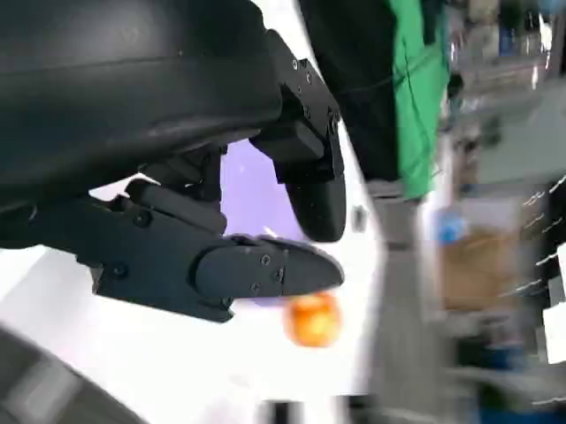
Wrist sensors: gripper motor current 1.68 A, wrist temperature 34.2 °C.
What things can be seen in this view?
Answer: I can see a black gripper, a white table, a flat purple item, a round orange object, something bright green and a blurry, cluttered background.
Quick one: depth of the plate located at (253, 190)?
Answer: Approximately 39.3 cm
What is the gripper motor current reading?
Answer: The gripper motor current is 1.68 A.
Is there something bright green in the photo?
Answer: Yes, there is something bright green near the top of the photo.
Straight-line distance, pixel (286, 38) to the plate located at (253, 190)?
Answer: Approximately 22.9 cm
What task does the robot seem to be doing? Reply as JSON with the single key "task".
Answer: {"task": "reaching toward items on a white table with a gripper"}
